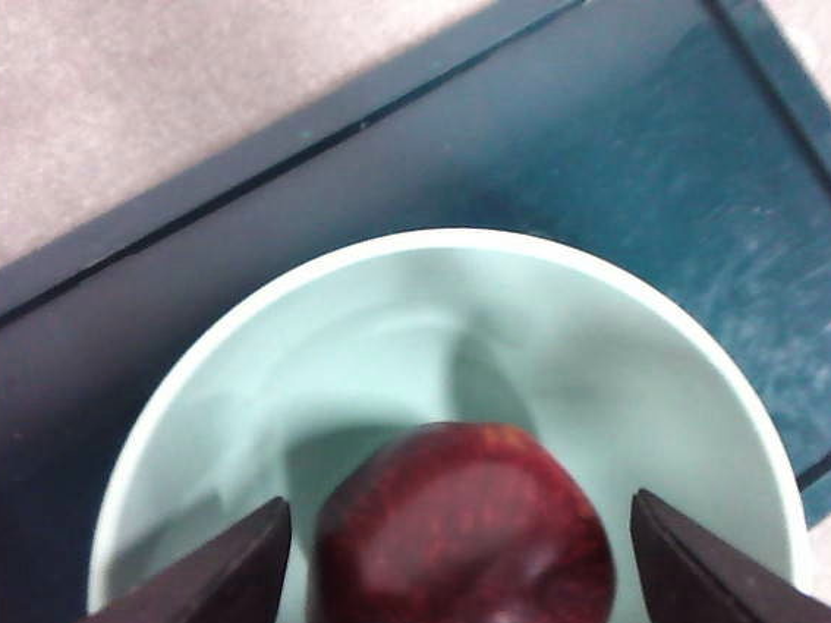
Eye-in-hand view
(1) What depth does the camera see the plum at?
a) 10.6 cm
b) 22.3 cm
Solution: a
